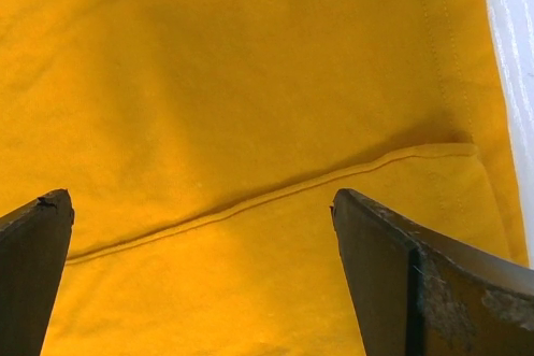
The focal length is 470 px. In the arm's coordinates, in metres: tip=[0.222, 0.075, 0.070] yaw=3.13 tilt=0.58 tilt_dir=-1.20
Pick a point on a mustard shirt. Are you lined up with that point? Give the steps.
Mustard shirt: pixel (120, 41)
Spot straight below the gripper: (239, 134)
Offset right in the picture ≈ -0.054 m
Offset up in the picture ≈ 0.040 m
Picture right, in the arm's axes = (cos(yaw), sin(yaw)) = (cos(3.13), sin(3.13)) = (-1.000, 0.012)
Picture up, in the arm's axes = (-sin(yaw), cos(yaw)) = (-0.012, -1.000)
Move = offset right × picture right + offset up × picture up = -0.054 × (-1.000, 0.012) + 0.040 × (-0.012, -1.000) = (0.054, -0.041) m
Target = tip + move = (0.222, 0.075) + (0.054, -0.041) = (0.276, 0.034) m
Length of the move = √(0.054² + (-0.041)²) = 0.068 m
Lined up (within 0.02 m)? 0.068 ≥ 0.02, so no
